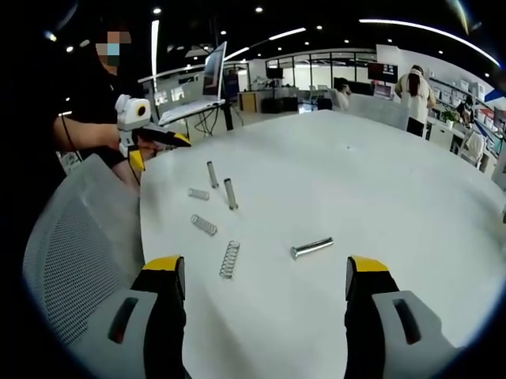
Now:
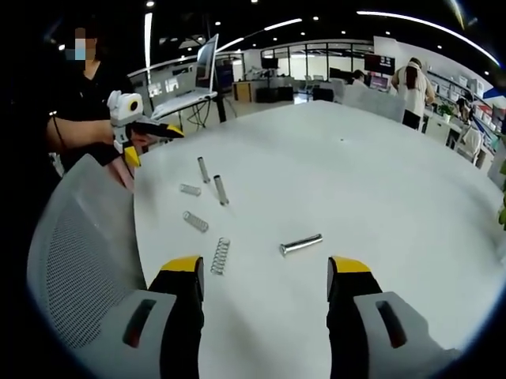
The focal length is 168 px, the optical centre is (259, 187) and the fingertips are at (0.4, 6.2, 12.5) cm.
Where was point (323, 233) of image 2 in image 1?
[333, 236]
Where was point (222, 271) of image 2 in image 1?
[231, 274]
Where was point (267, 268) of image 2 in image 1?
[278, 271]
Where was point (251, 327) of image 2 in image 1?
[261, 329]
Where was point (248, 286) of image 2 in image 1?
[258, 289]
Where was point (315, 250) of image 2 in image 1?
[326, 253]
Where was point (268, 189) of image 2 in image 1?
[277, 194]
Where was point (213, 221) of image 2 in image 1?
[222, 225]
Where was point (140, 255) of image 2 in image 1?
[144, 258]
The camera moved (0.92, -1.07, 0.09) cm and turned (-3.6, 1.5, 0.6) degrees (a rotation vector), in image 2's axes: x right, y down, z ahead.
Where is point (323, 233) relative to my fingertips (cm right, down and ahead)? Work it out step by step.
In image 1: (333, 236)
Lens distortion: small
With the camera's turn undone = (333, 236) rotated by (3.6, -1.5, -0.6) degrees = (327, 224)
Parallax in y = 224 - 233 = -9 px, too small to triangulate
Depth by eye: about 22.8 cm
Right of the camera: about 9.5 cm
Down from the camera: about 6.8 cm
From the fingertips = (right, down, depth) - fingertips = (9.5, 6.8, 22.8) - (0.4, 6.2, 12.5) = (9.1, 0.6, 10.3) cm
Would closing now pinch that exact spot? no
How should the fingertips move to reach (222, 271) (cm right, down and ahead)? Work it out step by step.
In image 1: (231, 274)
Lens distortion: too large to triangulate
Depth by eye: about 19.6 cm
Right of the camera: about -4.8 cm
Down from the camera: about 11.0 cm
From the fingertips = (right, down, depth) - fingertips = (-4.8, 11.0, 19.6) - (0.4, 6.2, 12.5) = (-5.2, 4.8, 7.1) cm
Would closing now pinch that exact spot? no
